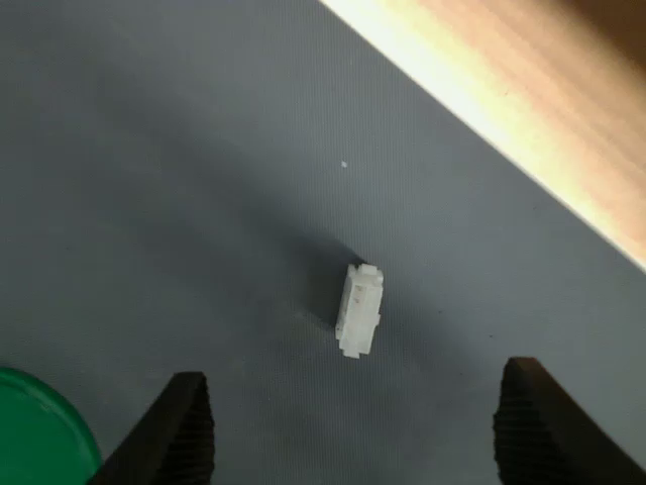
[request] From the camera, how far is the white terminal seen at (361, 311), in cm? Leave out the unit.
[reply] 20.0
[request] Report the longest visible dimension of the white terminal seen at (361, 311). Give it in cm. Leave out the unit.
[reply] 3.2
